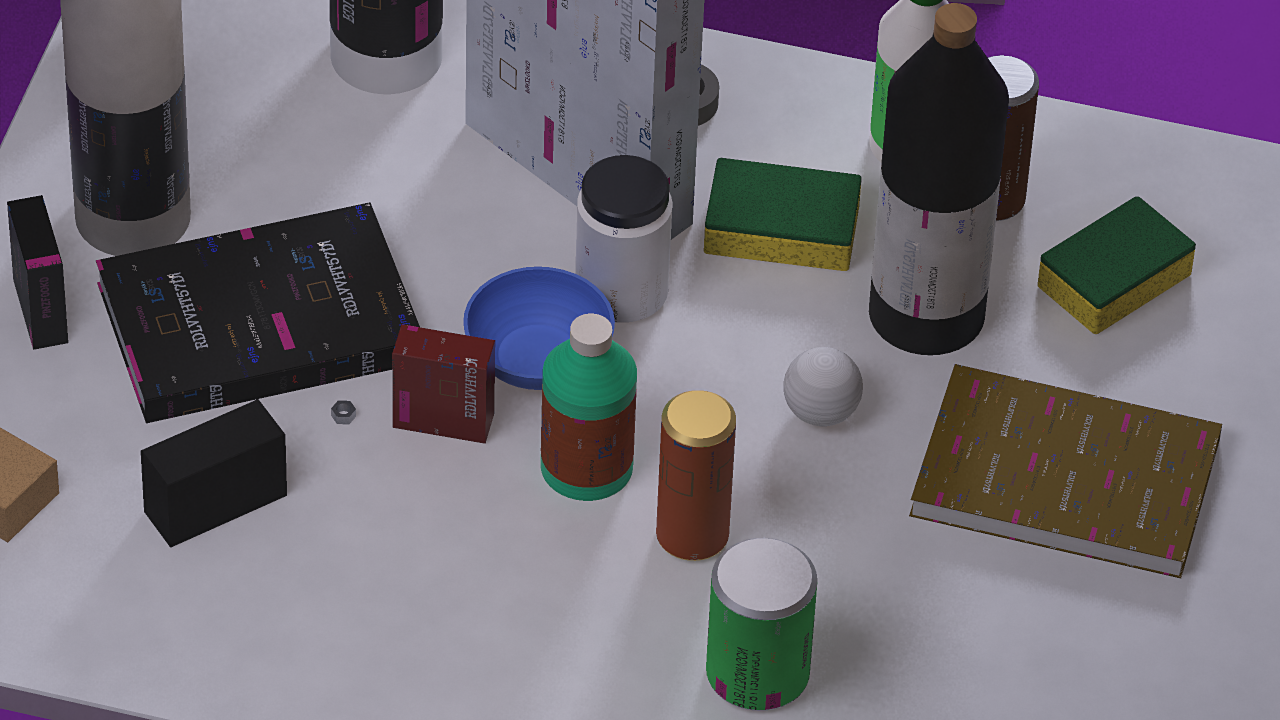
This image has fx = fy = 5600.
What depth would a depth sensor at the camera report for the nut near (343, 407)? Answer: ~4.14 meters
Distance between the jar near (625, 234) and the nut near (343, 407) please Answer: ~0.24 meters
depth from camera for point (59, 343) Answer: ~4.17 meters
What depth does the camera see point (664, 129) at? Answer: ~4.16 meters
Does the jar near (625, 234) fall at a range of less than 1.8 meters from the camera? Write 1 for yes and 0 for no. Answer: 0
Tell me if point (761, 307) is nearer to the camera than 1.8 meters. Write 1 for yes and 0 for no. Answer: 0
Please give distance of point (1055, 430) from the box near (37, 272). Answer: ~0.76 meters
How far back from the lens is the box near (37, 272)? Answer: ~4.11 meters
